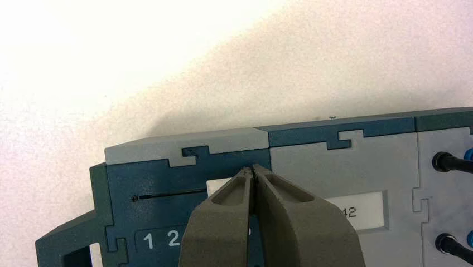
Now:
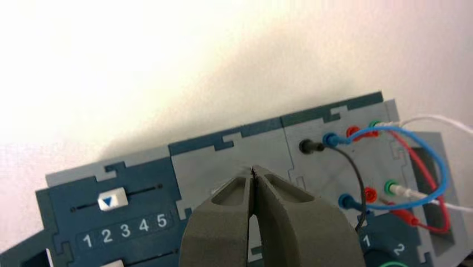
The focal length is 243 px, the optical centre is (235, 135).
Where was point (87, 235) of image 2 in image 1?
[149, 234]
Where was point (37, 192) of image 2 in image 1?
[91, 169]
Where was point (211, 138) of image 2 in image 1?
[324, 132]
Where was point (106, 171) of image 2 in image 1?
[183, 155]
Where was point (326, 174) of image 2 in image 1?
[459, 201]
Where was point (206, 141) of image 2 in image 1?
[317, 134]
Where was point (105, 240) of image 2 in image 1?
[170, 243]
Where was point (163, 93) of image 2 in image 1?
[238, 62]
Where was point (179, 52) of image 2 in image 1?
[265, 14]
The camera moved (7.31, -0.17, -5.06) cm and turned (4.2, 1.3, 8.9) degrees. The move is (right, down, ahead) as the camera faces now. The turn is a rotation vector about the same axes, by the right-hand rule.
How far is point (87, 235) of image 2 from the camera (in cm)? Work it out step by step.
Same point in image 1: (149, 234)
Lens distortion: small
With the camera's turn undone = (149, 234) rotated by (-4.2, -1.3, -8.9) degrees = (158, 270)
Shift in x = 158 - 87 = 71 px
Pixels from centre = 158 - 235 = -77 px
Depth = (focal length * move right - pixels from centre * move ahead) / shift = (243 * 7.31 - (-77) * (-5.06)) / 71 = (1776.33 - 389.62) / 71 = 1386.71 / 71 = 19.5 cm
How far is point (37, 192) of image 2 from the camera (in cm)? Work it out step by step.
Same point in image 1: (91, 169)
Lens distortion: small
With the camera's turn undone = (91, 169) rotated by (-4.2, -1.3, -8.9) degrees = (90, 211)
Shift in x = 90 - 37 = 53 px
Pixels from centre = 90 - 235 = -145 px
Depth = (focal length * move right - pixels from centre * move ahead) / shift = (243 * 7.31 - (-145) * (-5.06)) / 53 = (1776.33 - 733.7) / 53 = 1042.63 / 53 = 19.7 cm
